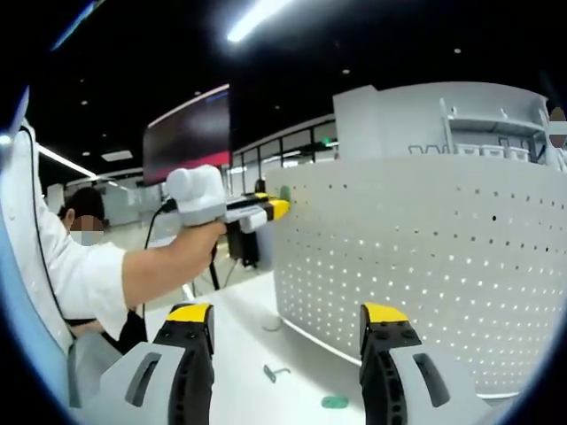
Question: How far is the spot at pixel [135, 278] located from the spot at pixel [199, 308], in millimetres? Reply in plain English.
Answer: Approximately 149 millimeters.

Question: How far is the spot at pixel [236, 165] located from the spot at pixel [320, 308], in millimetres? Reply in plain English.
Answer: Approximately 5539 millimeters.

Question: How far is the spot at pixel [351, 290] located from the spot at pixel [285, 282], in millimetres? Reply in plain English.
Answer: Approximately 167 millimeters.

Question: What depth would a depth sensor at the camera report for the spot at pixel [199, 308], in millimetres? Reply in plain English.
Answer: Its depth is about 96 millimeters.

